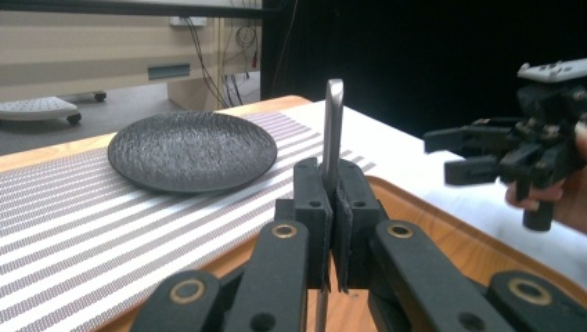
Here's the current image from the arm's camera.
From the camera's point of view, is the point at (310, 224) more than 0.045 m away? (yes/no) Yes
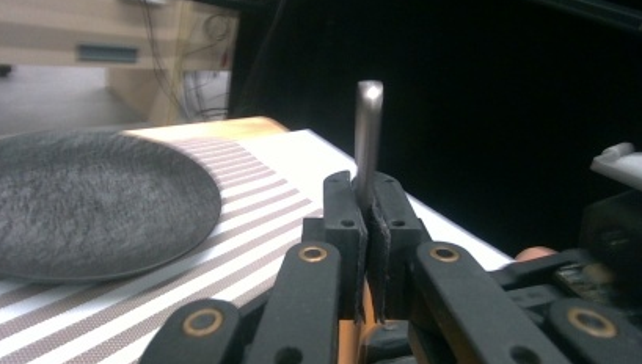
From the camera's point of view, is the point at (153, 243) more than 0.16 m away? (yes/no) Yes
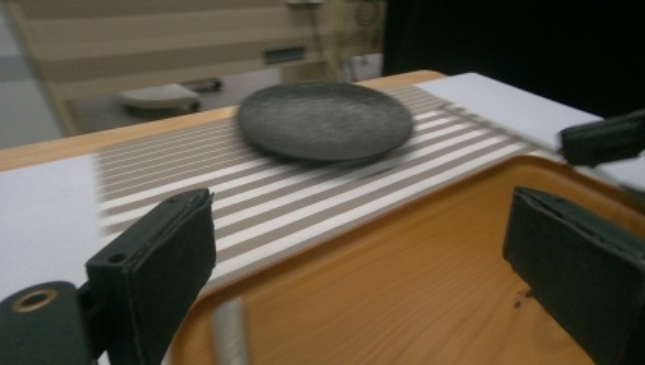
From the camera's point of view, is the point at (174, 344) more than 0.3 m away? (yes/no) No
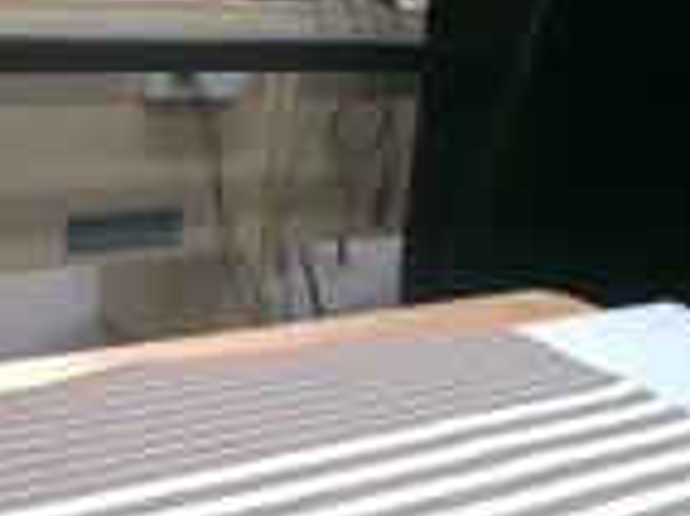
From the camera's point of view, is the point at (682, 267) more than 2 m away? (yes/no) No
